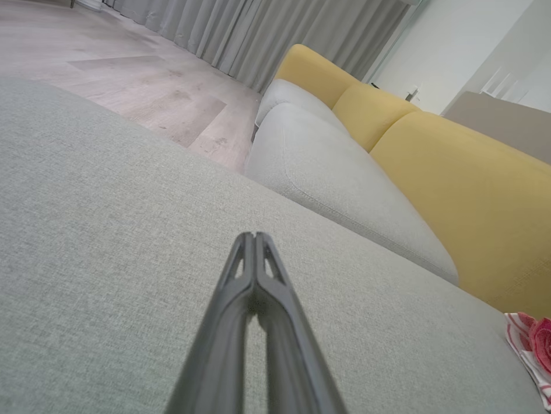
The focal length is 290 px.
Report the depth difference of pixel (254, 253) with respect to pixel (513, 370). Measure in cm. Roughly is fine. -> about -26 cm
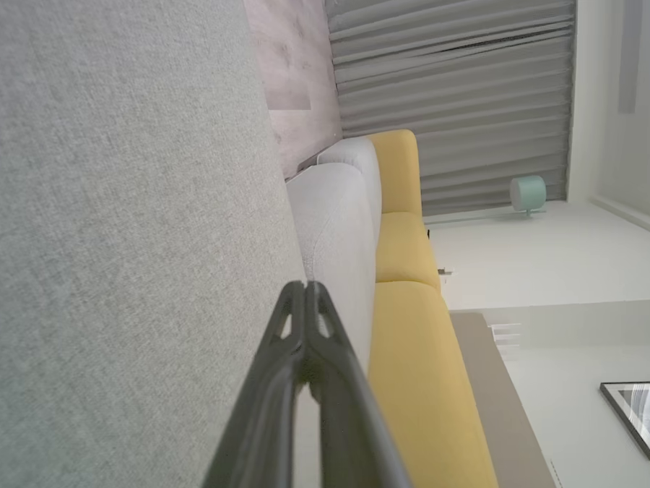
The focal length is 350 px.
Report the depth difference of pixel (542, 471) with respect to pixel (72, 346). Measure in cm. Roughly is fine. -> about 97 cm
